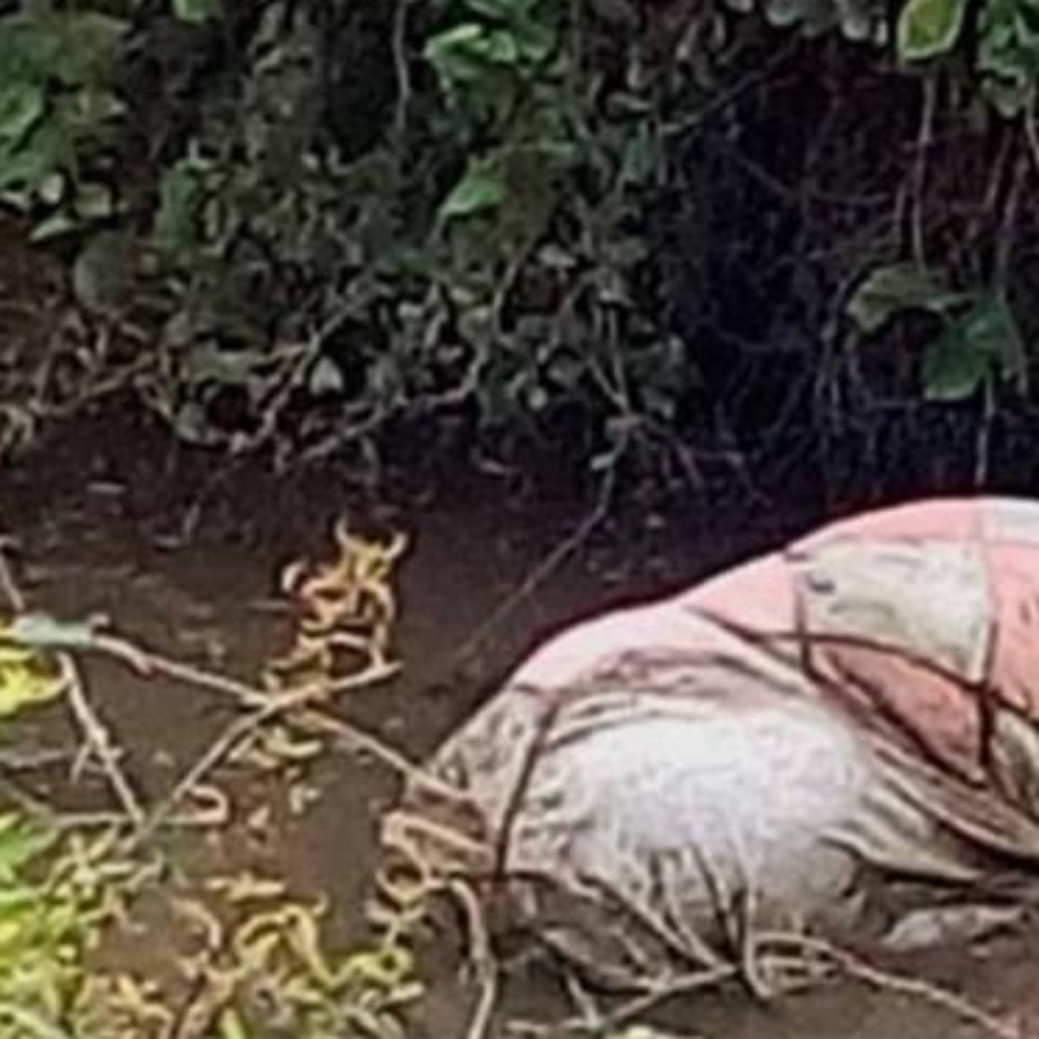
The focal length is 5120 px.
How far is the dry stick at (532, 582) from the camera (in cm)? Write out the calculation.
Edge pixels: (616, 492), (447, 677)
Real size ≈ 28.6 cm
Size in pixels = sqrt((616 - 447)^2 + (677 - 492)^2) = 251 px
Distance = focal length * real size / size in pixels = 5120 * 28.6 / 251 = 583.4 cm
